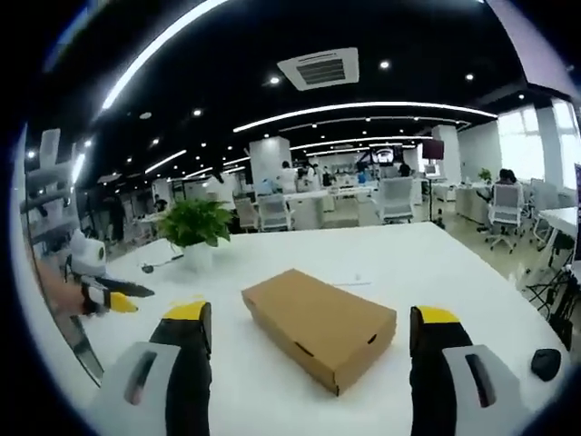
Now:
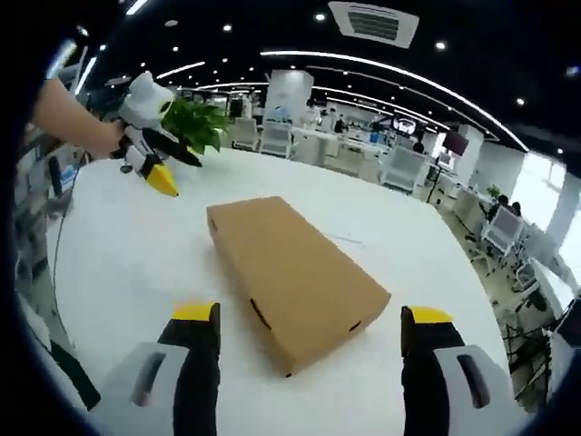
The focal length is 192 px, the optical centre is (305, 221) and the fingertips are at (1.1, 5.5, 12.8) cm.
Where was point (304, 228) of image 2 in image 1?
[319, 286]
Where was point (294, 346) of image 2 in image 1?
[331, 361]
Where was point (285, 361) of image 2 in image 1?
[328, 375]
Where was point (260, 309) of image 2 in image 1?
[303, 345]
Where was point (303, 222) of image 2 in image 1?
[318, 282]
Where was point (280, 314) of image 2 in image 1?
[317, 345]
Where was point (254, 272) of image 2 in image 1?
[291, 325]
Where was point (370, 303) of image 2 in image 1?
[380, 320]
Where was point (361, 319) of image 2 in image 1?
[376, 333]
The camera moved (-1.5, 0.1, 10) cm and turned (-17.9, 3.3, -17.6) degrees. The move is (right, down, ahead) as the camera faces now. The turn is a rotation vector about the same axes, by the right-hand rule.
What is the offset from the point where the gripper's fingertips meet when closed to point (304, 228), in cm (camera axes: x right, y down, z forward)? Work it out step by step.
Same point in image 1: (319, 286)
Lens distortion: small
Without the rotation = (319, 286) rotated by (17.9, -3.3, 17.6) degrees = (297, 224)
Shift in x = 297 − 304 = -7 px, too small to triangulate
Estimated depth ≈ 31.5 cm
Right of the camera = (x − centre x) × depth / focal length = (304 − 305) × 31.5 / 192 = -0.2 cm
Down from the camera = (y − centre y) × depth / focal length = (228 − 221) × 31.5 / 192 = 1.1 cm
From the fingertips = (right, down, depth) − fingertips = (-0.2, 1.1, 31.5) − (1.1, 5.5, 12.8) = (-1.3, -4.4, 18.7) cm
Between the fingers? no
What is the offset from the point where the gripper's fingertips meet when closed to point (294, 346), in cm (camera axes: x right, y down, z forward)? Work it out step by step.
Same point in image 1: (331, 361)
Lens distortion: too large to triangulate
Estimated depth ≈ 14.4 cm
Right of the camera ≈ -1.0 cm
Down from the camera ≈ 11.1 cm
From the fingertips = (right, down, depth) − fingertips = (-1.0, 11.1, 14.4) − (1.1, 5.5, 12.8) = (-2.1, 5.6, 1.6) cm
Between the fingers? no
